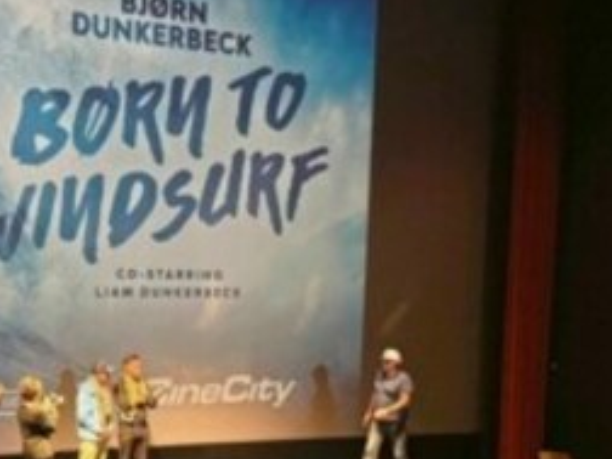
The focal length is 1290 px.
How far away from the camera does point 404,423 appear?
12129 mm

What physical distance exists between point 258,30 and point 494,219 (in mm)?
3520

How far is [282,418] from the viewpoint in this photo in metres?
12.3

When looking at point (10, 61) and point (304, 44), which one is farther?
point (304, 44)

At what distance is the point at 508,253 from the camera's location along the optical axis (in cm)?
1389

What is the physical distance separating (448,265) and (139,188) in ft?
12.6

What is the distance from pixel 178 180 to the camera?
11.5 meters

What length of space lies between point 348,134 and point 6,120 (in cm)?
373

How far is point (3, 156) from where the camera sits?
10278 mm

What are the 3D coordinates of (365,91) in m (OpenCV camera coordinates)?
(0.54, -1.33, 12.87)

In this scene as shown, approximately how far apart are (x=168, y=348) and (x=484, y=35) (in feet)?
16.2

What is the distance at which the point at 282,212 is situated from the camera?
40.3 feet

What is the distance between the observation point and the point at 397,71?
43.2 feet

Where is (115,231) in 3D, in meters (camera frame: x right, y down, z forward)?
(-1.64, 0.02, 11.06)

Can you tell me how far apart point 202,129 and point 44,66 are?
1.74m

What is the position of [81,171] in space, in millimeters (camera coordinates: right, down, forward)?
(-1898, -501, 10832)

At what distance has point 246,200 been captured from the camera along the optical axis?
1202 cm

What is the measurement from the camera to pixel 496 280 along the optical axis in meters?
14.0

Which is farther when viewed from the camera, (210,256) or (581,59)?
(581,59)

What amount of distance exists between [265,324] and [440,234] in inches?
94.8
